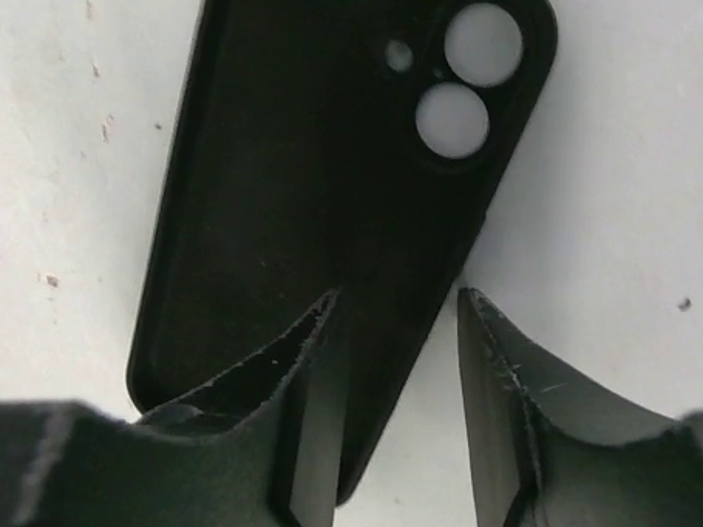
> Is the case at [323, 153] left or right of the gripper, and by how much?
Best guess: 1.9 centimeters left.
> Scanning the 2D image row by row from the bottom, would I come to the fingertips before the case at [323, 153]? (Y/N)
Y.
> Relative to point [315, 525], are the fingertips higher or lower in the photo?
In the photo, the fingertips appear higher than point [315, 525].
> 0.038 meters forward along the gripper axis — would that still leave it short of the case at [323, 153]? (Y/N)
N
